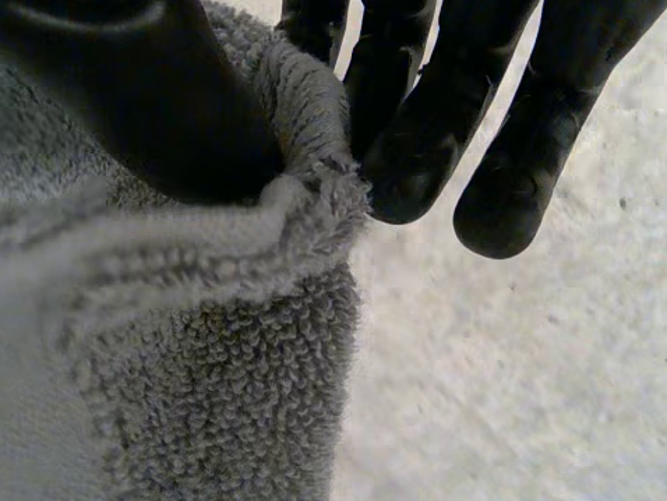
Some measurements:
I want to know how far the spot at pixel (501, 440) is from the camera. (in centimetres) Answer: 63.6 cm.
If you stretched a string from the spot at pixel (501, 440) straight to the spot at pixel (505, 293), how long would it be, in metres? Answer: 0.170 m.
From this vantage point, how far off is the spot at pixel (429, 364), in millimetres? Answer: 661 mm.
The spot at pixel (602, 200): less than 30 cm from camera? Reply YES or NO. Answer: NO.
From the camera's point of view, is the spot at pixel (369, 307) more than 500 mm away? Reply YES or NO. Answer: YES.
